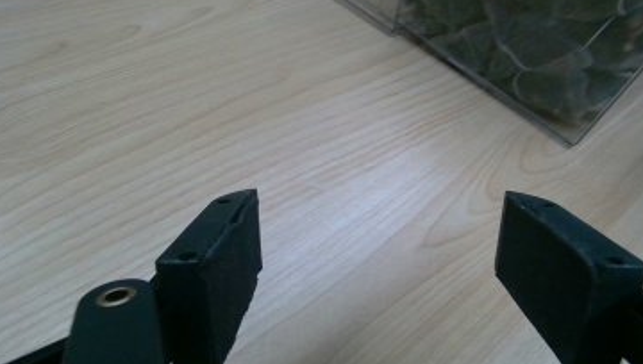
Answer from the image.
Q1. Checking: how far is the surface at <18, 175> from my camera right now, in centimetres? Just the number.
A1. 17.1

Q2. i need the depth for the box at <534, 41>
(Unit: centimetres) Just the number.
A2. 19.9

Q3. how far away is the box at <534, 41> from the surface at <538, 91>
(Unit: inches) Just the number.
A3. 1.1

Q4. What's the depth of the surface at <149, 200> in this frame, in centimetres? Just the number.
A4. 16.7

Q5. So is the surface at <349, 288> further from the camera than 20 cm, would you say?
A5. No.

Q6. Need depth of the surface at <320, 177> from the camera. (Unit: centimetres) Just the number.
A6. 18.2

